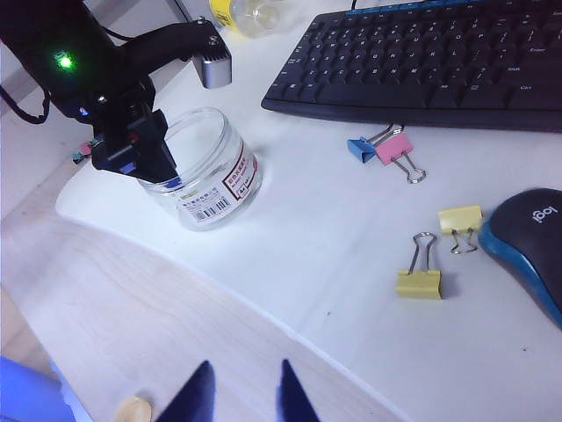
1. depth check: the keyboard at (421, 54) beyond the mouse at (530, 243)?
Yes
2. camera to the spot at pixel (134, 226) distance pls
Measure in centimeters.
Roughly 43.3 cm.
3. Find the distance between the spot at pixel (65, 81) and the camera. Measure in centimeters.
The spot at pixel (65, 81) sits about 26.3 cm away.
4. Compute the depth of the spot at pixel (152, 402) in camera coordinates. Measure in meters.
That's 0.353 m.
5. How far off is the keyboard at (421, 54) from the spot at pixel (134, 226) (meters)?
Roughly 0.332 m.
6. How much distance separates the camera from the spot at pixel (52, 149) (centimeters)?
Depth: 74.3 cm.
